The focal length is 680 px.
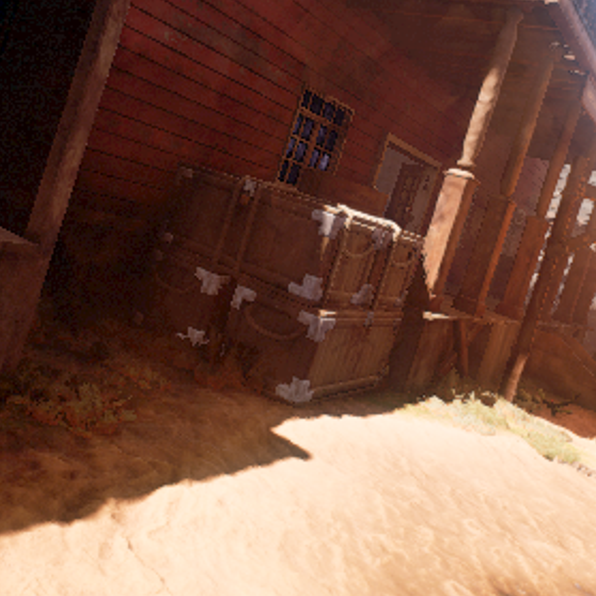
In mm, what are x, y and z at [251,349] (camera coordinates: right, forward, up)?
(-413, 6428, -431)

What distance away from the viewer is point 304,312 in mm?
6156

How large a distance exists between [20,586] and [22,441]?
52.5 inches

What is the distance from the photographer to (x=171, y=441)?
186 inches

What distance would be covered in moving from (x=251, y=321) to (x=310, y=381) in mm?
773

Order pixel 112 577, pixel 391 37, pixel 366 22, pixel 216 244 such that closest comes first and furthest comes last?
pixel 112 577 < pixel 216 244 < pixel 366 22 < pixel 391 37

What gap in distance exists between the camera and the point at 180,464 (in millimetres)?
4411

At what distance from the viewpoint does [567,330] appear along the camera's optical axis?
1382 cm

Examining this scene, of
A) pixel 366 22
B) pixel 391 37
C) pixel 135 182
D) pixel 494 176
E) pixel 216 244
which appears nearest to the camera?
pixel 216 244

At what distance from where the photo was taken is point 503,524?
504 centimetres

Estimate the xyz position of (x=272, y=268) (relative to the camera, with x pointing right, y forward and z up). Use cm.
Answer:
(-22, 637, 31)

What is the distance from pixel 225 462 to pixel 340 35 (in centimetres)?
692

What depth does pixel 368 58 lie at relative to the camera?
10.2 meters

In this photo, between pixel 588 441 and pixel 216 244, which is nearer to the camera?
pixel 216 244

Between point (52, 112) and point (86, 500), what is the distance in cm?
446

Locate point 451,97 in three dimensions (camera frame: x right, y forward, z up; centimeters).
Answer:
(304, 1290, 399)

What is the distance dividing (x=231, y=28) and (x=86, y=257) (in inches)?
123

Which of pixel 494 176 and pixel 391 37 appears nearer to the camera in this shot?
pixel 391 37

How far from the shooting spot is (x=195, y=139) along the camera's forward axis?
796 cm

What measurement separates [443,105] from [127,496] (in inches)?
424

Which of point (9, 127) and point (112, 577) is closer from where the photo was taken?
point (112, 577)

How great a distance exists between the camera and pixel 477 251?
30.6ft

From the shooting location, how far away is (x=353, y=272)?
6631 mm
